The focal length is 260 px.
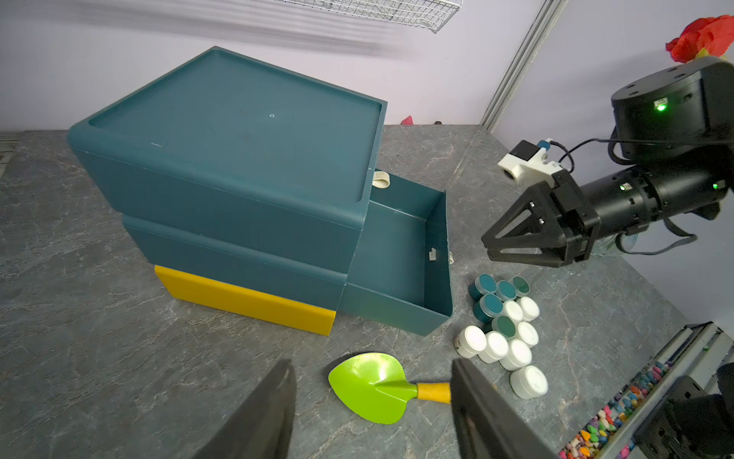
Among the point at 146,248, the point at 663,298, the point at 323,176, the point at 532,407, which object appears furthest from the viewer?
the point at 663,298

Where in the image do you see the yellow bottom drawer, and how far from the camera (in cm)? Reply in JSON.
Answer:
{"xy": [245, 299], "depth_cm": 29.6}

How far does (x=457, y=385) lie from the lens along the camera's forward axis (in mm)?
86

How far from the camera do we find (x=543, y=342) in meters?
0.423

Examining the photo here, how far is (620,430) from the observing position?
0.369m

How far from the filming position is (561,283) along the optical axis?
0.514 meters

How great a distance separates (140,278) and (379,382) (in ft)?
1.091

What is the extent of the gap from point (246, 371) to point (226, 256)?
0.480 feet

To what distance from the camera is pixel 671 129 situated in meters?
0.207

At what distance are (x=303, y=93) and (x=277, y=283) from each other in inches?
7.53

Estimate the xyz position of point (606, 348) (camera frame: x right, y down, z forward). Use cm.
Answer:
(41.1, 19.9, 44.6)

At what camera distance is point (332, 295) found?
27.5cm

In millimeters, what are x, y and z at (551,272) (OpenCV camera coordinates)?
(373, 89, 528)

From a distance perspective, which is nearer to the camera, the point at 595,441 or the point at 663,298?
the point at 595,441

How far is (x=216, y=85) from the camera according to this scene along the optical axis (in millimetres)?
244

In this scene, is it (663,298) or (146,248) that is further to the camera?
(663,298)

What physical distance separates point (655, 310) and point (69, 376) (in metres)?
0.947

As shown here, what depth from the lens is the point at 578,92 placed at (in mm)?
682
